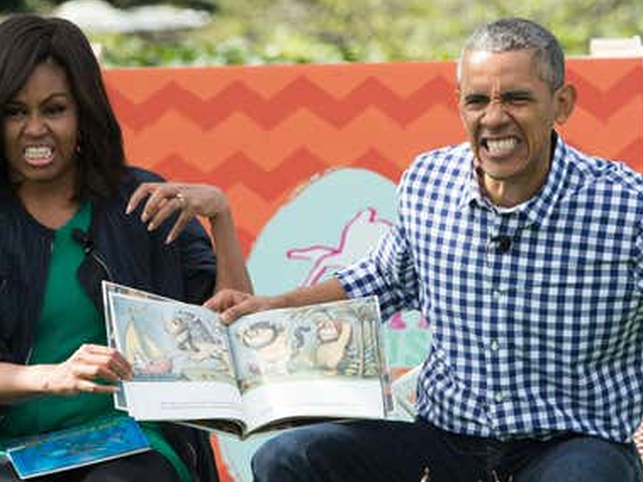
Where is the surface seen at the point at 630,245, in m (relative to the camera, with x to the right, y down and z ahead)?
(0.72, 0.01, 7.64)

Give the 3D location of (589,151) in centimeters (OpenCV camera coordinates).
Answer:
(80, -27, 980)

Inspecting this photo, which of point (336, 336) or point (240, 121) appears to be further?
point (240, 121)

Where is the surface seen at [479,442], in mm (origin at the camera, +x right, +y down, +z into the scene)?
(375, 478, 7794)

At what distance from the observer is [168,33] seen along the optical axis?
102 ft

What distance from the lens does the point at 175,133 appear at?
10156mm

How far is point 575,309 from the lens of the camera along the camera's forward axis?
304 inches

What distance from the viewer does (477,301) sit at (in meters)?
7.87

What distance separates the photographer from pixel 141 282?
8.09 meters

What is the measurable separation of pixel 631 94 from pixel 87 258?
2401 mm

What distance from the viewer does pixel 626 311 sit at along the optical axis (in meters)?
7.72

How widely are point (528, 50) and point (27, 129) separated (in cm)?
123

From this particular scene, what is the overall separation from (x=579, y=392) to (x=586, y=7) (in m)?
15.7

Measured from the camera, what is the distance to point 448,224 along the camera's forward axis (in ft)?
26.3

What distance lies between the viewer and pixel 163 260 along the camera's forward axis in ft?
27.0

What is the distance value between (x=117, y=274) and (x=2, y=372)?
60cm

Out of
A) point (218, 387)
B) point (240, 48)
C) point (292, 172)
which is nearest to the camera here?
point (218, 387)

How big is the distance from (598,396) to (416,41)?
16.3 m

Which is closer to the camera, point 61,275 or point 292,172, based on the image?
point 61,275

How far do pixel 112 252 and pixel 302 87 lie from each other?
2.21 meters

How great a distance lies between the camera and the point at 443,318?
26.2 feet

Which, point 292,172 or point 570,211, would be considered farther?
point 292,172

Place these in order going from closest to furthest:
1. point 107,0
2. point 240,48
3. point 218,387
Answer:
point 218,387 → point 240,48 → point 107,0
